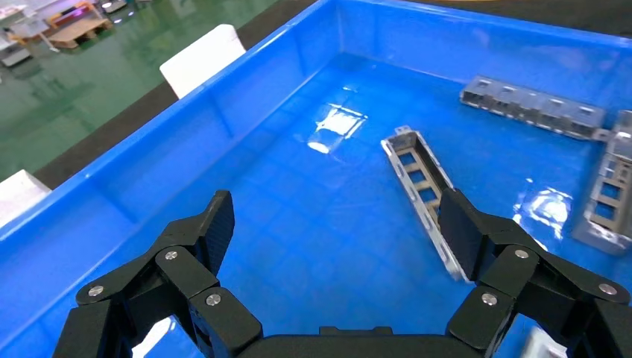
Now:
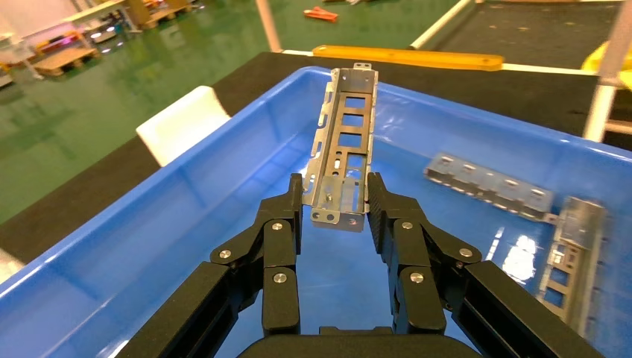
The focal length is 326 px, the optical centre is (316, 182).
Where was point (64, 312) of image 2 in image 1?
[103, 232]
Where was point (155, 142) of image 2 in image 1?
[178, 79]
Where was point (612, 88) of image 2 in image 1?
out of view
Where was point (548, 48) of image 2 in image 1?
out of view
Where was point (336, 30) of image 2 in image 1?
out of view
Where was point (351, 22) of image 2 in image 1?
out of view
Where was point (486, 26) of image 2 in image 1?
out of view
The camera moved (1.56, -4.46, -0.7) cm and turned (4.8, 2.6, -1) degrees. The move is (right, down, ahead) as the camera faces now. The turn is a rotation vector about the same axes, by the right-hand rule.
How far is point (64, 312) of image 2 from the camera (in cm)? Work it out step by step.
Same point in image 1: (103, 232)
Lens distortion: small
With the camera's turn undone = (103, 232) rotated by (-4.8, -2.6, 1) degrees = (76, 258)
Shift in y = 258 - 312 = -54 px
Pixels from centre = 258 - 182 = 76 px
Depth = (focal length * move down - pixels from centre * move ahead) / shift = (326 * (-4.46) - 76 * (-0.7)) / (-54) = (-1453.96 - (-53.2)) / (-54) = -1400.76 / (-54) = 25.9 cm
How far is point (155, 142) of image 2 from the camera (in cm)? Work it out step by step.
Same point in image 1: (178, 79)
Lens distortion: small
With the camera's turn undone = (178, 79) rotated by (-4.8, -2.6, 1) degrees = (165, 104)
Shift in y = 104 - 142 = -38 px
Pixels from centre = 104 - 182 = -78 px
Depth = (focal length * move down - pixels from centre * move ahead) / shift = (326 * (-4.46) - (-78) * (-0.7)) / (-38) = (-1453.96 - 54.6) / (-38) = -1508.56 / (-38) = 39.7 cm
